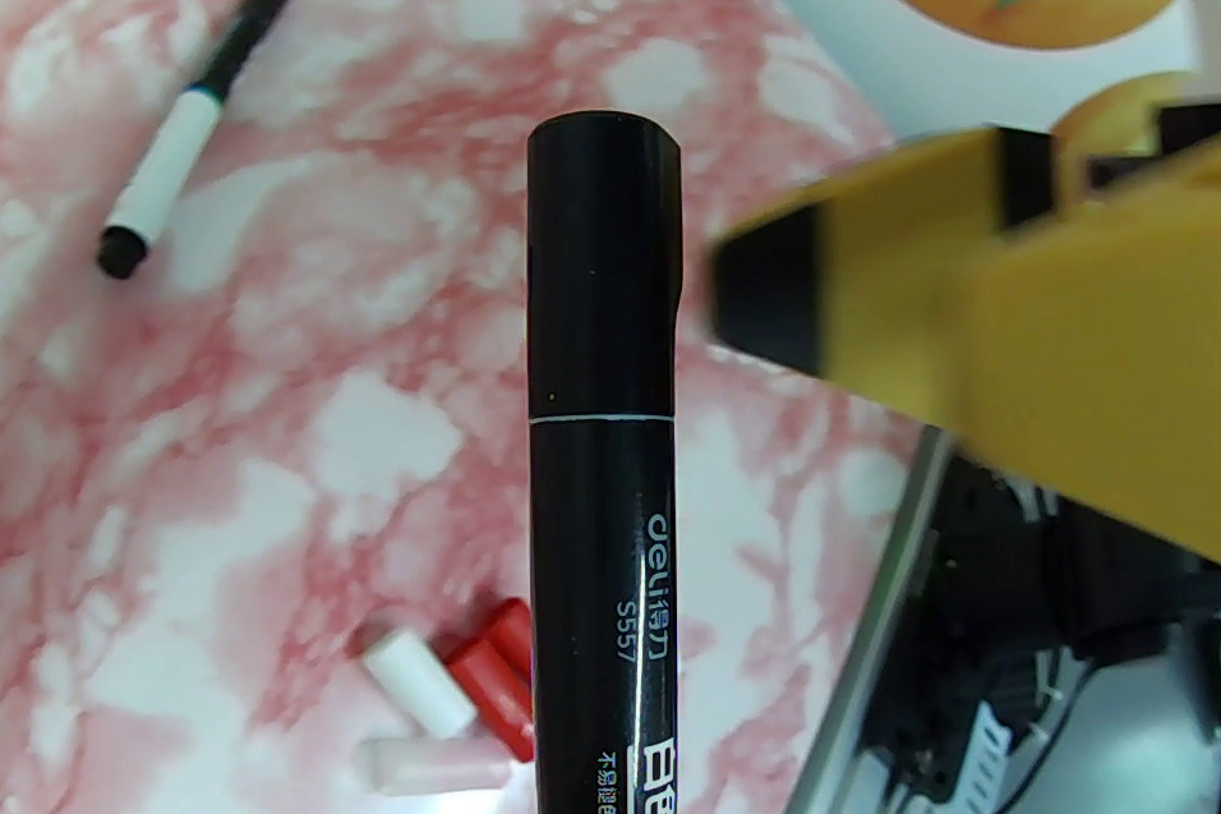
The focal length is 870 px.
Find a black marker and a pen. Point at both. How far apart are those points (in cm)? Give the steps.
Black marker: at (604, 173), depth: about 8.1 cm
Pen: at (138, 217), depth: about 20.4 cm
Offset in the image plane: about 13.6 cm
Depth offset = 20.4 - 8.1 = 12.3 cm
Distance = sqrt(offset in the image plane^2 + depth offset^2) = sqrt(13.6^2 + 12.3^2) = 18.3 cm
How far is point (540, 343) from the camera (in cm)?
8.3
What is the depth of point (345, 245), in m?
0.260
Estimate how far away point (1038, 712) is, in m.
0.428
